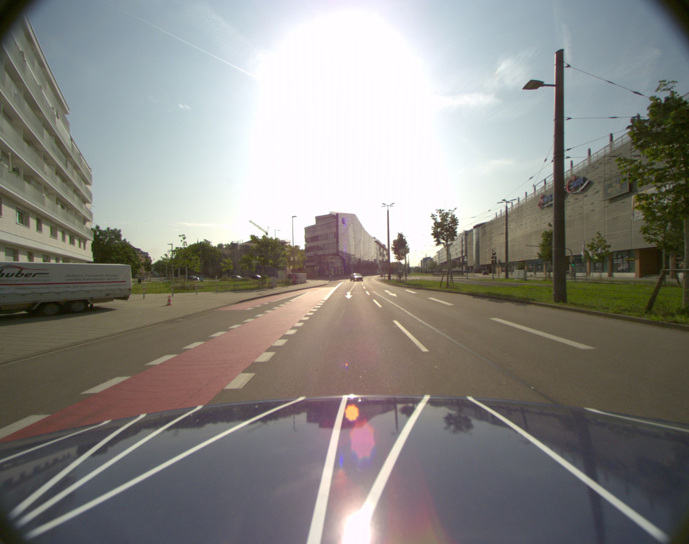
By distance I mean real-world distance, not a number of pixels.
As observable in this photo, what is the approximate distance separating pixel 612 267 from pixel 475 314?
54.8 meters

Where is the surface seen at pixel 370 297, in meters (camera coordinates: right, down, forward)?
(1.61, 1.47, 15.55)

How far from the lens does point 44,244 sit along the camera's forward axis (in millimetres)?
21196

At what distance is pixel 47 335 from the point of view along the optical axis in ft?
23.6

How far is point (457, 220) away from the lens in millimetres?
18001

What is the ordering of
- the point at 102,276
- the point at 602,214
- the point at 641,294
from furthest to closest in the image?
the point at 602,214 > the point at 641,294 > the point at 102,276

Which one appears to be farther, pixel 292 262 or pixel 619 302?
pixel 292 262

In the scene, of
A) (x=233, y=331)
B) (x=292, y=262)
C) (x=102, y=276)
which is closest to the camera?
(x=233, y=331)

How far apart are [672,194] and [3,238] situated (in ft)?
103

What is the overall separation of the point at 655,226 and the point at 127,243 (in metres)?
77.6

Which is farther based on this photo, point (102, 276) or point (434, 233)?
point (434, 233)

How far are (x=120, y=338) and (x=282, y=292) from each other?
13580 millimetres

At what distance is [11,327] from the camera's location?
803cm

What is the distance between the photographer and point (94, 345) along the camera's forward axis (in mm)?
6502

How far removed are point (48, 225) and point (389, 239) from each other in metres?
38.1

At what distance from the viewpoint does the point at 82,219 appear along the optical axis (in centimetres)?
3115

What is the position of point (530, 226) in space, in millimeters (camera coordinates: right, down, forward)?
(59953, -15675, 78421)

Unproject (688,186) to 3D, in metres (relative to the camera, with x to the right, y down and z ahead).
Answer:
(8.67, -2.22, 6.12)

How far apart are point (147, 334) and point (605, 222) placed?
212 feet

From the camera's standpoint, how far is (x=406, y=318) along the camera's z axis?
27.8 ft

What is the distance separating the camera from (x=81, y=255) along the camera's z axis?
31811 mm

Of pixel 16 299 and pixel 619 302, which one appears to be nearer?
pixel 16 299

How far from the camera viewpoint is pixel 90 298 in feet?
33.4
